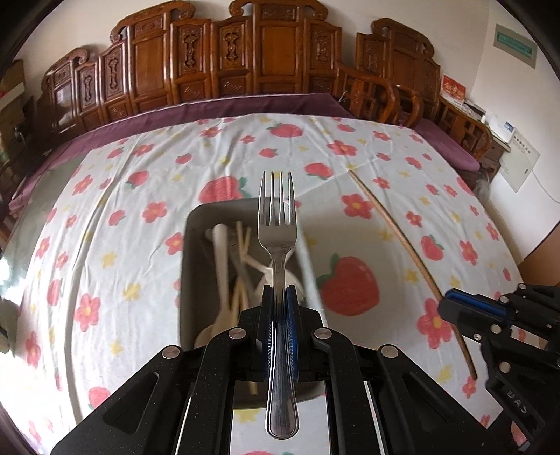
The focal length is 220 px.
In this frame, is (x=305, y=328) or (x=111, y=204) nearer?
(x=305, y=328)

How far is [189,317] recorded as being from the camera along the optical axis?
17.6 centimetres

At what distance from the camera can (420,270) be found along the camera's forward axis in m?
0.26

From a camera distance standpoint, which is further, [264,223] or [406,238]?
[406,238]

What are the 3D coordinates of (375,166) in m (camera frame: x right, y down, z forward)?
(0.200, -0.151, 0.401)

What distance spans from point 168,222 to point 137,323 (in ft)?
0.49

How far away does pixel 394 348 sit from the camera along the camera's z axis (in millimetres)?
65

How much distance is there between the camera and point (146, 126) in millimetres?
731

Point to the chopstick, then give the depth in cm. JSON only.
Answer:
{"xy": [396, 231], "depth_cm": 29.8}

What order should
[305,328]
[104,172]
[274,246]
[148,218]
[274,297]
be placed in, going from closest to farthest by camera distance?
[305,328] < [274,297] < [274,246] < [148,218] < [104,172]

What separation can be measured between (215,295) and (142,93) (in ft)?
4.10

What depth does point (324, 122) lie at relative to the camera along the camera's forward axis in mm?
509

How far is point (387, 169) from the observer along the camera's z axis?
0.40 meters

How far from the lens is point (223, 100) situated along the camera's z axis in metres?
0.87

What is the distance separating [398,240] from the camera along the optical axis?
28.8 centimetres

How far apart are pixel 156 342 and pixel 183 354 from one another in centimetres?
17.1

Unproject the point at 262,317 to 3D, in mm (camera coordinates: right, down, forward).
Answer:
(-8, 35, 91)

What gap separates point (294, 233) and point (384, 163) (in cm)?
37.8

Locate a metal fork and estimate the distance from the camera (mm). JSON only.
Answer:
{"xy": [277, 224], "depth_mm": 153}

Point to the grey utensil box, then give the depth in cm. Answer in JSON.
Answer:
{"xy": [196, 245], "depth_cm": 23.2}
